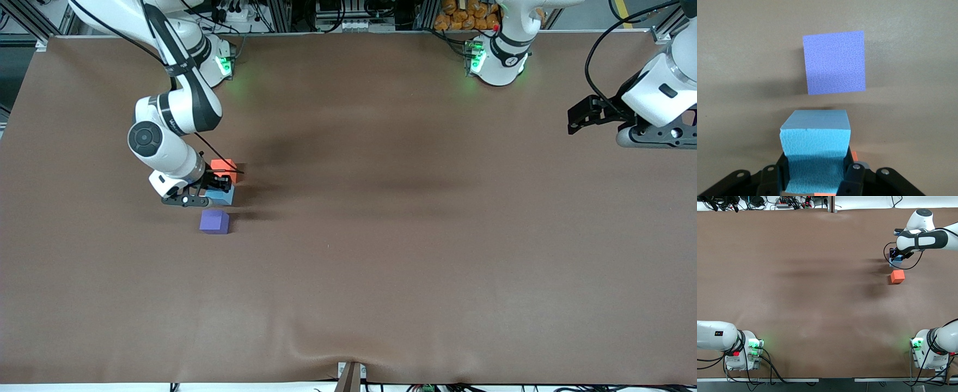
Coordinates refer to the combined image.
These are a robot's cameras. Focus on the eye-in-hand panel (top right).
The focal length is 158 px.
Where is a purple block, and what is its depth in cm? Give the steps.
Pixel: (835, 62)
Edge pixels: (833, 33), (837, 93)
Size in the image = √((837 − 833)² + (93 − 33)²) = 60 px
True size ≈ 5.5 cm
Depth = focal length × true size ÷ size in the image = 158 × 5.5 ÷ 60 = 14.5 cm
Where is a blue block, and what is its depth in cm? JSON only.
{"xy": [815, 138], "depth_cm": 12.9}
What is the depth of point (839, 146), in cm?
13.1
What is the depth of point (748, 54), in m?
0.209
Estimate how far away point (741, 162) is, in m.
0.244
